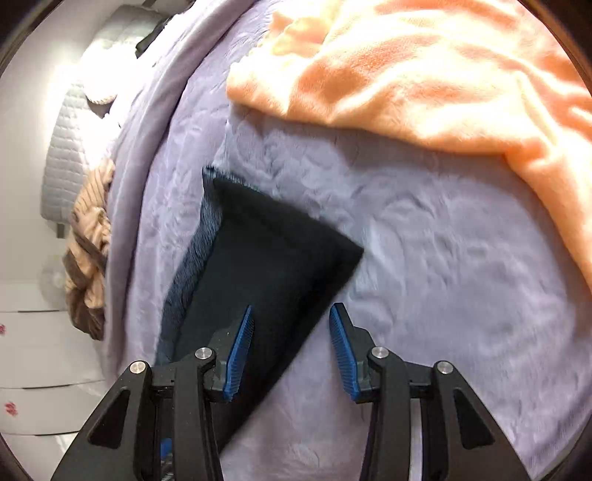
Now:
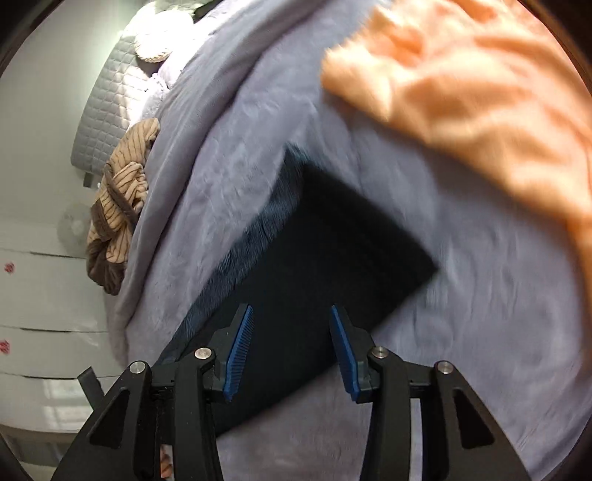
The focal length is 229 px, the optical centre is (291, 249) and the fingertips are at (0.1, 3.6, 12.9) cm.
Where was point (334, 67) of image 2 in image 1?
[236, 78]
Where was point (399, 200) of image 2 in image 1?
[313, 190]
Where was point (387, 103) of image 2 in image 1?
[284, 97]
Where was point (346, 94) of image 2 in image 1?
[249, 101]
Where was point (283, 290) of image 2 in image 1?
[227, 305]
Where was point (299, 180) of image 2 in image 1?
[217, 196]
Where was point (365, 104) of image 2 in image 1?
[265, 105]
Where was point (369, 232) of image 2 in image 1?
[288, 229]
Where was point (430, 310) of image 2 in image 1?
[362, 297]
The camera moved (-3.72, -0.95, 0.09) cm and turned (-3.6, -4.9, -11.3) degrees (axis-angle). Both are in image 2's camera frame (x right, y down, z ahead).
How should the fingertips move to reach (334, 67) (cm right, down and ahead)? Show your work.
Same point in image 1: (236, 78)
Lens distortion: too large to triangulate
Depth by eye ≈ 13.1 cm
Right of the camera ≈ 3.3 cm
Down from the camera ≈ -14.0 cm
From the fingertips = (right, down, depth) − fingertips = (3.3, -14.0, 13.1) − (0.1, 3.6, 12.9) = (3.2, -17.6, 0.2) cm
Between the fingers? no
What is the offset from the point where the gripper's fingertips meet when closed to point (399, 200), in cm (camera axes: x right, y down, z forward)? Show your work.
Same point in image 1: (313, 190)
Lens distortion: too large to triangulate
Depth by eye ≈ 13.2 cm
Right of the camera ≈ 6.9 cm
Down from the camera ≈ -3.1 cm
From the fingertips = (right, down, depth) − fingertips = (6.9, -3.1, 13.2) − (0.1, 3.6, 12.9) = (6.8, -6.7, 0.3) cm
Between the fingers? no
